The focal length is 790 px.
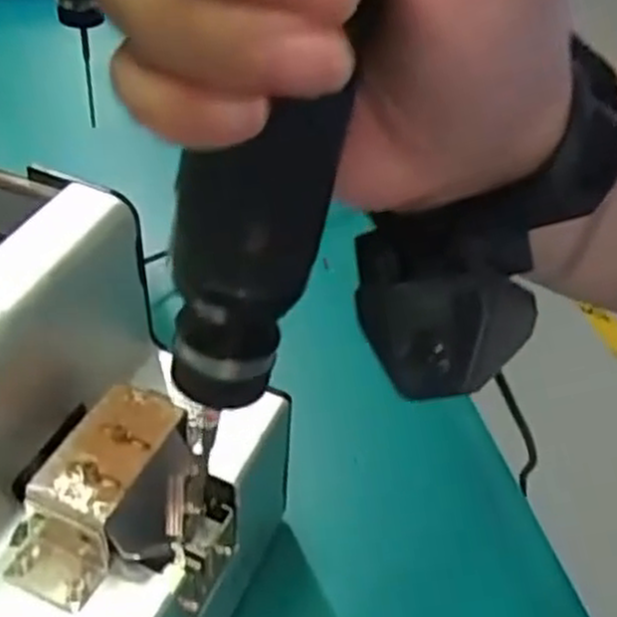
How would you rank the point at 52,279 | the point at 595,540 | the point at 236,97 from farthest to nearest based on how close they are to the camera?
1. the point at 595,540
2. the point at 52,279
3. the point at 236,97

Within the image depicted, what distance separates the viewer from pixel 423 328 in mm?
179

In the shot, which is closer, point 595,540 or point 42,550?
point 42,550

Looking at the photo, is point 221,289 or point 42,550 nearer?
point 221,289

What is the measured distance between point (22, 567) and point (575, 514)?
60.6cm

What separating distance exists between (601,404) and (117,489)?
58.1 cm

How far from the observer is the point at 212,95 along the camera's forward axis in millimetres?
137

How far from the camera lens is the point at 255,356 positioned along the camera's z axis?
183mm

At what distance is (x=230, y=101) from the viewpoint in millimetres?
137

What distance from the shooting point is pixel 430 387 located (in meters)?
0.179

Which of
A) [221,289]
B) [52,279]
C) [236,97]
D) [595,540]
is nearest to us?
[236,97]

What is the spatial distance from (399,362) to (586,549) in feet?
2.048

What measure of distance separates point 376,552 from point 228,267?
19.8cm

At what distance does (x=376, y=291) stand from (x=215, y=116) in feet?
0.208

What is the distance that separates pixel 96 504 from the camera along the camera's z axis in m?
0.219

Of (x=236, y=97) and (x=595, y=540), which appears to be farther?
(x=595, y=540)

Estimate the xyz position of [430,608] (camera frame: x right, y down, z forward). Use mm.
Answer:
(48, 117, 318)

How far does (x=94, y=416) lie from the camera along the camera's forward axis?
0.240 meters

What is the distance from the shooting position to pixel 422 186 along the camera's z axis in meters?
0.181

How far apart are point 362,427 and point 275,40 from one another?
22.3 centimetres

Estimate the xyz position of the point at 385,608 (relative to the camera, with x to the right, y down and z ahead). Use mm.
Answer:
(30, 118, 320)

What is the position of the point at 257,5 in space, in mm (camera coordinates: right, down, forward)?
(-8, -49, 127)

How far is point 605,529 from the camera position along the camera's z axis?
0.723m
